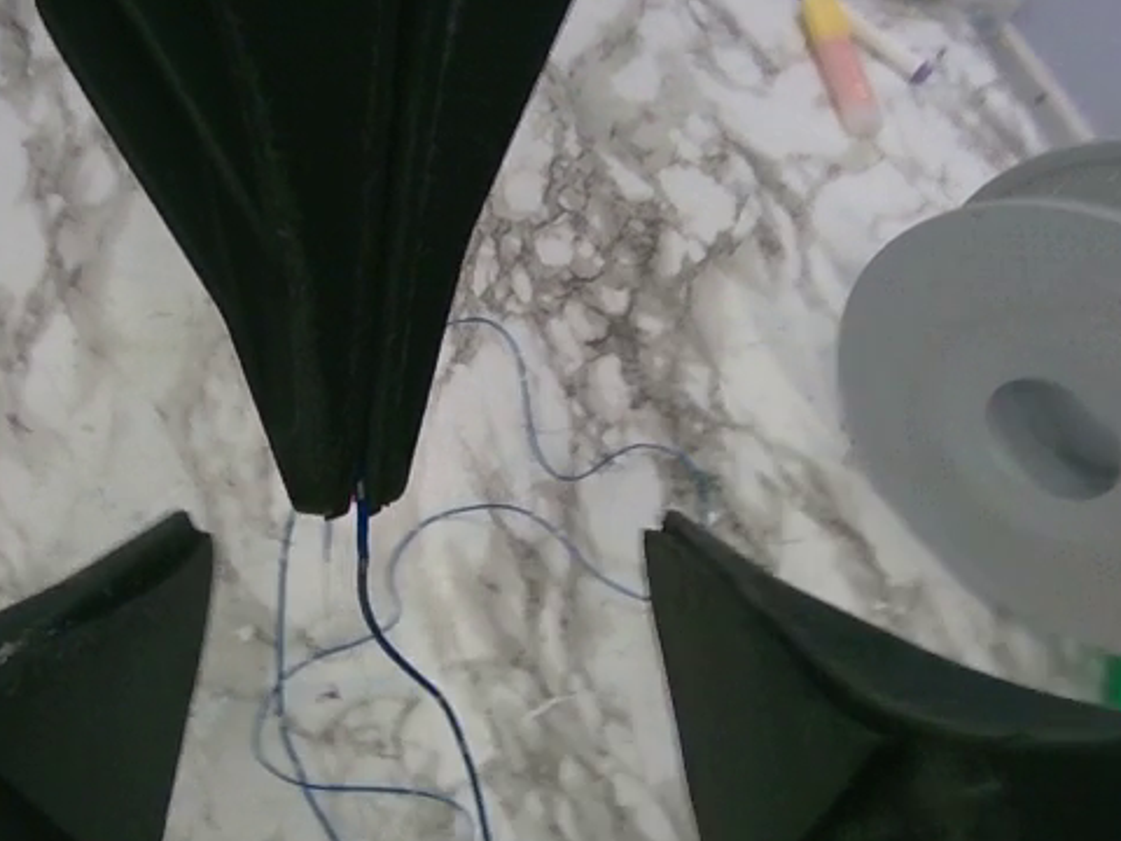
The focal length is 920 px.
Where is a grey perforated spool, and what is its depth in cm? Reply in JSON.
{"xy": [1024, 332], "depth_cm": 34.3}
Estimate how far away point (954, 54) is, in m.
0.625
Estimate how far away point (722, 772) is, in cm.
11.2
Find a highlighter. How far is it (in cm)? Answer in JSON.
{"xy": [825, 24], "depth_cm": 60.8}
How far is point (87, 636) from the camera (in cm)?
10.5
